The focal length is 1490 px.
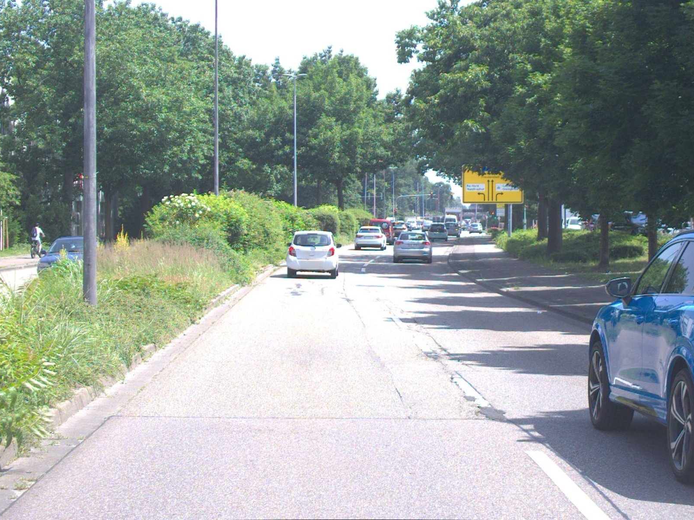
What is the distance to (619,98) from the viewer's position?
28.2 metres

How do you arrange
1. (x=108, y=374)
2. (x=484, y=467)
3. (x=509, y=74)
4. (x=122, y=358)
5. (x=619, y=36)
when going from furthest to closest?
(x=509, y=74), (x=619, y=36), (x=122, y=358), (x=108, y=374), (x=484, y=467)

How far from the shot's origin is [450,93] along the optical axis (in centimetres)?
5725

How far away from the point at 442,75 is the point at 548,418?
1742 inches

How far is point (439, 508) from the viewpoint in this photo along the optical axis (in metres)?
8.49

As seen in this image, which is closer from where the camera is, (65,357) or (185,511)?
(185,511)

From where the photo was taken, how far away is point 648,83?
28.1 m

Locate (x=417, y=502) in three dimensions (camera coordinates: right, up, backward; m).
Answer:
(0.41, -1.40, -8.63)

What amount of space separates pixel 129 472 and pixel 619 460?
341cm

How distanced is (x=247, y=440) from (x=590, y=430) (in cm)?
296

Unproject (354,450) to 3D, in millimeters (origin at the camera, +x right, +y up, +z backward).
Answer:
(53, -1351, -10578)

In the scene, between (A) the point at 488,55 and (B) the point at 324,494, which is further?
(A) the point at 488,55

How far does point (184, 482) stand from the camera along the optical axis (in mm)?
9202

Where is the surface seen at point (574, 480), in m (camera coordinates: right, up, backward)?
(1.46, -1.40, -9.50)

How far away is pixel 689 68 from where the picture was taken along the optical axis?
92.4ft

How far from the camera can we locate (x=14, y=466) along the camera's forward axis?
9.53 metres

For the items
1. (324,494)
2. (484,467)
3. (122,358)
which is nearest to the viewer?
(324,494)

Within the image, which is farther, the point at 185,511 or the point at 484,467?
the point at 484,467

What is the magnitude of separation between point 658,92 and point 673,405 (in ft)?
63.7

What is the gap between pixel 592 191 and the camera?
4505cm

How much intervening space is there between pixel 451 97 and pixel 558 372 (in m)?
38.2

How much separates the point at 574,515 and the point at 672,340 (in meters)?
1.86

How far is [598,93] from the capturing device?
28.6m
